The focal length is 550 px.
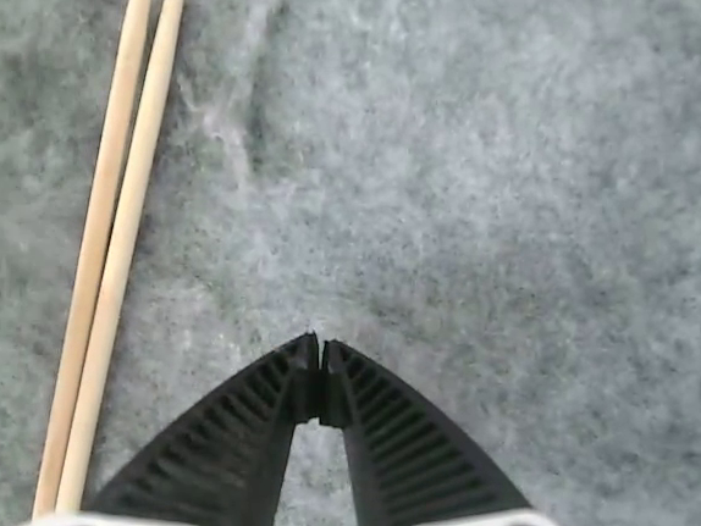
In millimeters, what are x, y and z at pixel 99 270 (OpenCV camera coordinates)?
(-65, 2, 144)

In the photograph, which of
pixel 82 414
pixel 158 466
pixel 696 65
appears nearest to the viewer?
pixel 158 466

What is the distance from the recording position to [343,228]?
134 mm

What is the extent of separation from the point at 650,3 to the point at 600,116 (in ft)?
0.089

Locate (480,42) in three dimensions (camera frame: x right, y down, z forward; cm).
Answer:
(3.0, -5.2, 12.9)

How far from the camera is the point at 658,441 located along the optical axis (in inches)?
4.76

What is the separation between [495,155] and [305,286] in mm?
55

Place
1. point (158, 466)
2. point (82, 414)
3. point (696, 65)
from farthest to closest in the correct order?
point (82, 414), point (696, 65), point (158, 466)

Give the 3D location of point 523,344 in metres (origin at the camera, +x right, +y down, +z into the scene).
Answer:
(0.040, 0.019, 0.126)

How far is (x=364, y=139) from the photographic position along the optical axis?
13.3 cm

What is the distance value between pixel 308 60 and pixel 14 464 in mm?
132

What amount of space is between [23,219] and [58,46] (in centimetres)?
4.7

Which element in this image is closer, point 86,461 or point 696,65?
point 696,65

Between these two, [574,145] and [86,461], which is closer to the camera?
[574,145]

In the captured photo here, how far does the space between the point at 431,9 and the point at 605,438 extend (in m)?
0.107

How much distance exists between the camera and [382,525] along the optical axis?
0.081m

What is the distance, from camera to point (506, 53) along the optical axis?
0.419 feet

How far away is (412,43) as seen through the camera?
0.432 feet

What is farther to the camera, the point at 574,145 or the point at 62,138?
the point at 62,138

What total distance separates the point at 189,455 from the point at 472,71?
0.102 meters

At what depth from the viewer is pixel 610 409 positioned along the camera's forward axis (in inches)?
4.84

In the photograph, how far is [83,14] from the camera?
0.485ft

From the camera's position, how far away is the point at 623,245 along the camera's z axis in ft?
0.403
